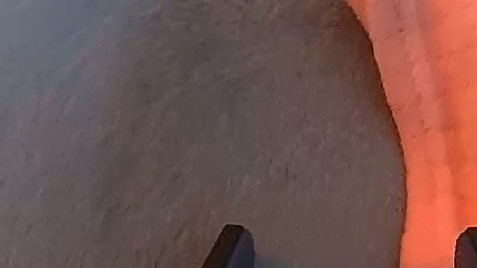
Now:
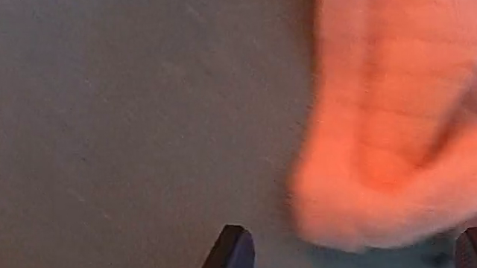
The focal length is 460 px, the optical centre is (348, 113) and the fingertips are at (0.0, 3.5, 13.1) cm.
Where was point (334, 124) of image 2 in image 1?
[427, 192]
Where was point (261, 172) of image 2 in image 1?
[370, 260]
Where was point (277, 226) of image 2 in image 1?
out of view
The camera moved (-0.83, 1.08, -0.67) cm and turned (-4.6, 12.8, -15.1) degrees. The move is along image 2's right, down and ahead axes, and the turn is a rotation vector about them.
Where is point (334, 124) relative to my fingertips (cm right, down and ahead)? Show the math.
In image 1: (427, 192)
Lens distortion: small
Corrected for the turn = (427, 192) rotated by (4.6, -12.8, 15.1) degrees = (306, 158)
Disparity in y = 158 - 124 = 34 px
Pixels from centre = 158 - 113 = 45 px
Depth = (focal length · move down - pixels from centre · move ahead) / disparity = (460 · 1.08 - 45 · (-0.67)) / 34 = (496.8 - (-30.15)) / 34 = 526.95 / 34 = 15.5 cm
Right of the camera = (x - centre x) · depth / focal length = (334 - 348) · 15.5 / 460 = -0.5 cm
Down from the camera = (y - centre y) · depth / focal length = (124 - 113) · 15.5 / 460 = 0.4 cm
From the fingertips = (right, down, depth) - fingertips = (-0.5, 0.4, 15.5) - (0.0, 3.5, 13.1) = (-0.5, -3.1, 2.4) cm
If I closed now, would that point be between the fingertips? no
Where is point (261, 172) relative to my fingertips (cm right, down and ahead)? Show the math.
In image 1: (370, 260)
Lens distortion: too large to triangulate
Depth ≈ 14.6 cm
Right of the camera = (x - centre x) · depth / focal length = (261 - 348) · 14.6 / 460 = -2.8 cm
Down from the camera = (y - centre y) · depth / focal length = (172 - 113) · 14.6 / 460 = 1.9 cm
From the fingertips = (right, down, depth) - fingertips = (-2.8, 1.9, 14.6) - (0.0, 3.5, 13.1) = (-2.8, -1.6, 1.5) cm
If I closed now, would that point be between the fingertips? no
